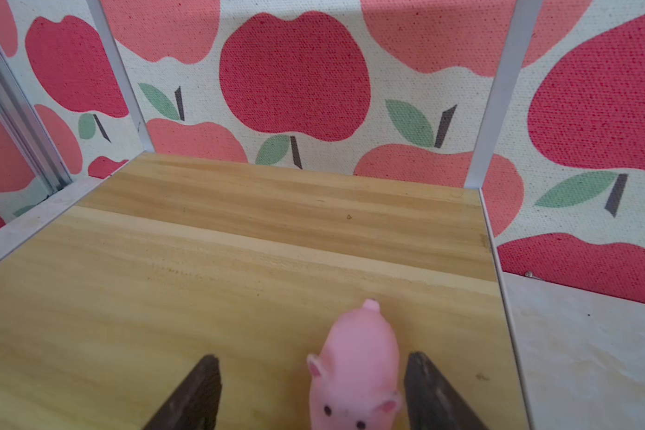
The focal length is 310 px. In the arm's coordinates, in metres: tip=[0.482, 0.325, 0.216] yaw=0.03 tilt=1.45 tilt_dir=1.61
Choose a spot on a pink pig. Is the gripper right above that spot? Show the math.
Pink pig: pixel (355, 385)
Where the gripper would land: (314, 397)
Gap right in the image ≈ 0.013 m
Gap up in the image ≈ 0.001 m
Image right, in the arm's axes = (cos(yaw), sin(yaw)) = (cos(0.03), sin(0.03)) = (1.000, 0.030)
Image up, in the arm's axes = (-sin(yaw), cos(yaw)) = (-0.030, 1.000)
Move = gap right × image right + gap up × image up = 0.013 × (1.000, 0.030) + 0.001 × (-0.030, 1.000) = (0.013, 0.001) m
Goal = tip + move = (0.482, 0.325) + (0.013, 0.001) = (0.495, 0.326) m
Distance to move = √(0.013² + 0.001²) = 0.013 m
Lined up (within 0.02 m)? 0.013 < 0.02, so yes
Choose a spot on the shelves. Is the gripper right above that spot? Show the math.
Shelves: pixel (200, 288)
Where the gripper would land: (314, 397)
Gap right in the image ≈ -0.063 m
Gap up in the image ≈ 0.064 m
Image right, in the arm's axes = (cos(yaw), sin(yaw)) = (cos(0.03), sin(0.03)) = (1.000, 0.030)
Image up, in the arm's axes = (-sin(yaw), cos(yaw)) = (-0.030, 1.000)
Move = gap right × image right + gap up × image up = -0.063 × (1.000, 0.030) + 0.064 × (-0.030, 1.000) = (-0.065, 0.062) m
Goal = tip + move = (0.482, 0.325) + (-0.065, 0.062) = (0.417, 0.387) m
Distance to move = √((-0.065)² + 0.062²) = 0.090 m
Lined up (within 0.02 m)? 0.090 ≥ 0.02, so no
